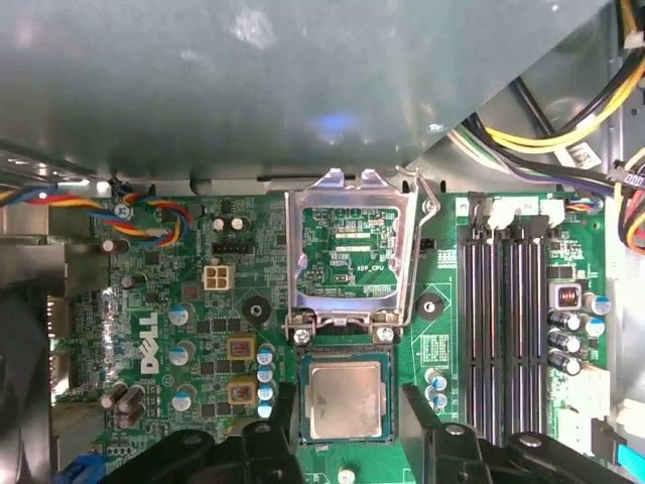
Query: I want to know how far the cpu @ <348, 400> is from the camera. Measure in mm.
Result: 167 mm.
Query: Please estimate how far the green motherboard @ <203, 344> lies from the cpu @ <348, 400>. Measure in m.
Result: 0.066 m.
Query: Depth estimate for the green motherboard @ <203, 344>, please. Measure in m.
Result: 0.171 m.
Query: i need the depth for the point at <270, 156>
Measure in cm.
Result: 13.6 cm.
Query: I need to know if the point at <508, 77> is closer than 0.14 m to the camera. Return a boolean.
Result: True
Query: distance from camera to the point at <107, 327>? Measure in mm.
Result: 169 mm.
